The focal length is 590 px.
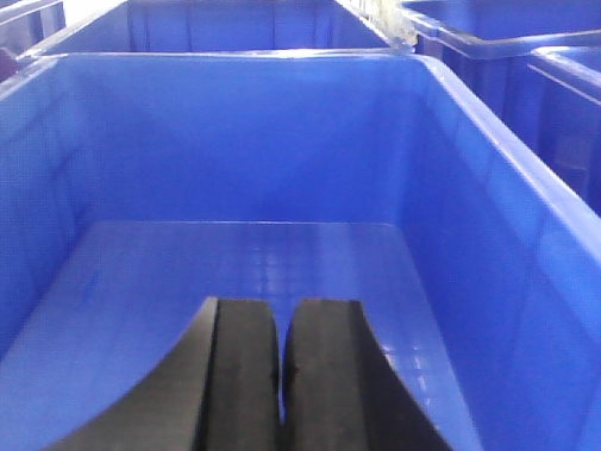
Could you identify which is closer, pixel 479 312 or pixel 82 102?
pixel 479 312

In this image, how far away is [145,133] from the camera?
0.514 meters

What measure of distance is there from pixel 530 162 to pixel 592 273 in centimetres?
8.5

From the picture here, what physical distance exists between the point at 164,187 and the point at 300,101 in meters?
0.150

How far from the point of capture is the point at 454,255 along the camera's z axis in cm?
39.1

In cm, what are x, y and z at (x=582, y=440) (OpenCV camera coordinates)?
(10.6, 8.1, 23.2)

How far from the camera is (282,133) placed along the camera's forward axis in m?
0.520

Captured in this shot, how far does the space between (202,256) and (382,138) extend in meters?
0.189

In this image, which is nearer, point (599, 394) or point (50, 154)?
point (599, 394)

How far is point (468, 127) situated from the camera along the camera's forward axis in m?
0.359

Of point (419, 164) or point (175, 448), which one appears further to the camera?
point (419, 164)

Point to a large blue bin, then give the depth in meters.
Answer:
(254, 273), 0.490 meters

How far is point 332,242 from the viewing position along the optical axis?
1.756 feet

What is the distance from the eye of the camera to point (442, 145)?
0.419 m

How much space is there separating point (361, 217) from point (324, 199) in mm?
40

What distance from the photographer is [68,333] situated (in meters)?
0.410

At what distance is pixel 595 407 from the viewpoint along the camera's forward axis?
224 millimetres

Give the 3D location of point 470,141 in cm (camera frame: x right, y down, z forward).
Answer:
(10.1, -5.1, 35.6)
